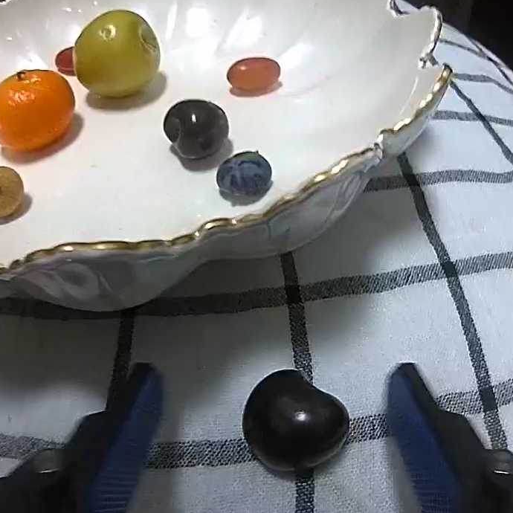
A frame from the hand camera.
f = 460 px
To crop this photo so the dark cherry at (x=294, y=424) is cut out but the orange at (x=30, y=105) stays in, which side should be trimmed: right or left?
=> right
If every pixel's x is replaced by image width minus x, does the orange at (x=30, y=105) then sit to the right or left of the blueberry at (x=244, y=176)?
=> right
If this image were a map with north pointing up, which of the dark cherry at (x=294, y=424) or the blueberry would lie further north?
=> the blueberry
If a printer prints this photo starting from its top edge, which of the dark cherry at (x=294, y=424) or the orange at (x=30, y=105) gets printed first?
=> the orange
